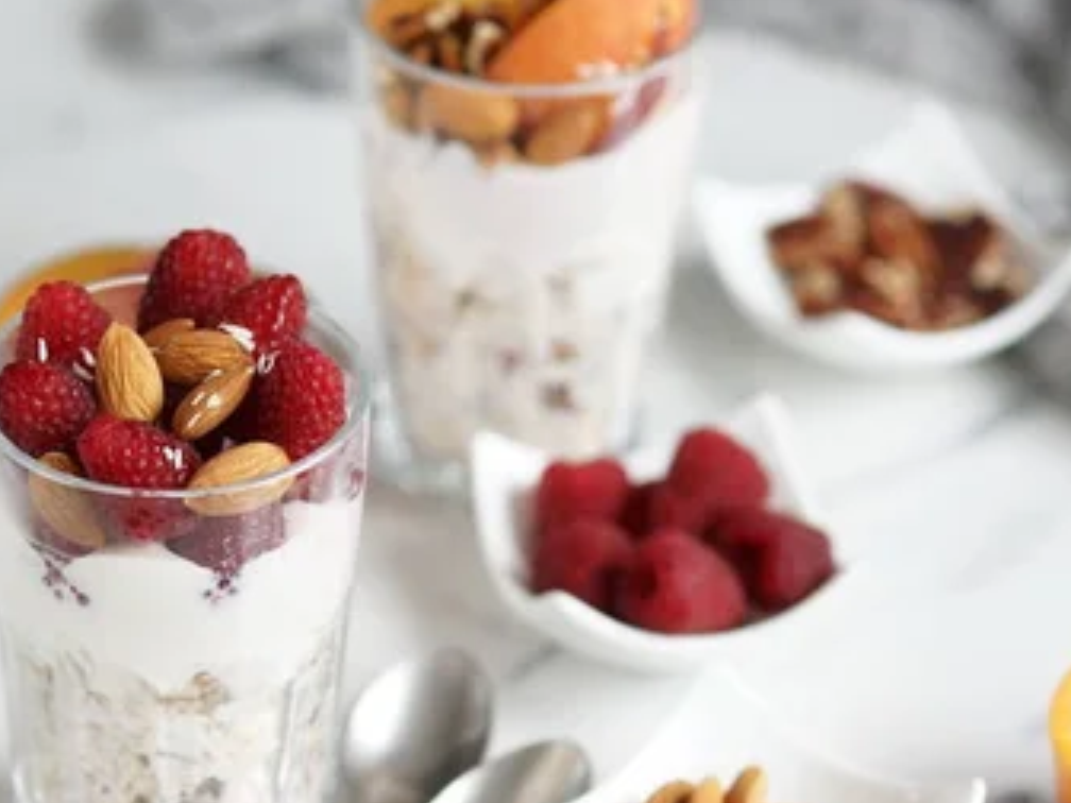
Prompt: The white ceramic bowl located at column 792, row 782 to the bowl of raspberries located at column 661, row 543, how far (cm)? Answer in JSON.
Response: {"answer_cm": 6.5}

Prompt: Give the depth of the layered yogurt dessert located at column 173, row 581 relative to the camera. Answer in cm. Answer in JSON.
Response: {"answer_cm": 63.7}

